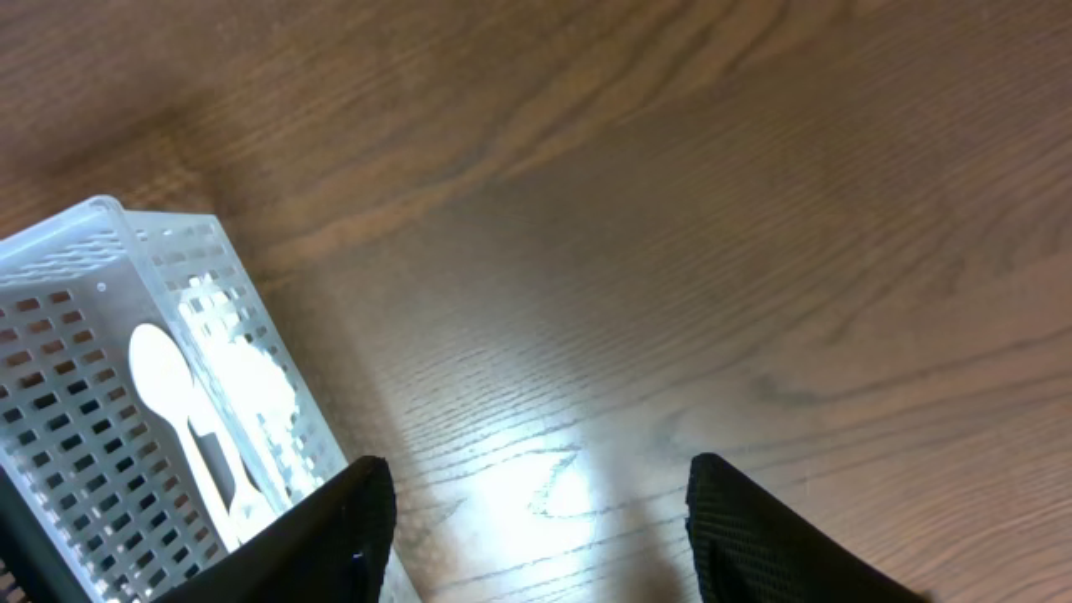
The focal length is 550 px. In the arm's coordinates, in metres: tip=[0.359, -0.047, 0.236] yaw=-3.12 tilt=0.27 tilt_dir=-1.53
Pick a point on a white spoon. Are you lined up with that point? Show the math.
White spoon: at (161, 376)
Spot straight below the gripper: (535, 290)
Gap right in the image ≈ -0.243 m
Gap up in the image ≈ -0.057 m
Image right, in the arm's axes = (cos(yaw), sin(yaw)) = (cos(-3.12), sin(-3.12)) = (-1.000, -0.022)
Image up, in the arm's axes = (-sin(yaw), cos(yaw)) = (0.022, -1.000)
Move = gap right × image right + gap up × image up = -0.243 × (-1.000, -0.022) + (-0.057) × (0.022, -1.000) = (0.242, 0.062) m
Target = tip + move = (0.359, -0.047) + (0.242, 0.062) = (0.601, 0.015) m
Distance to move = √(0.242² + 0.062²) = 0.250 m
Lined up (within 0.02 m)? 0.250 ≥ 0.02, so no
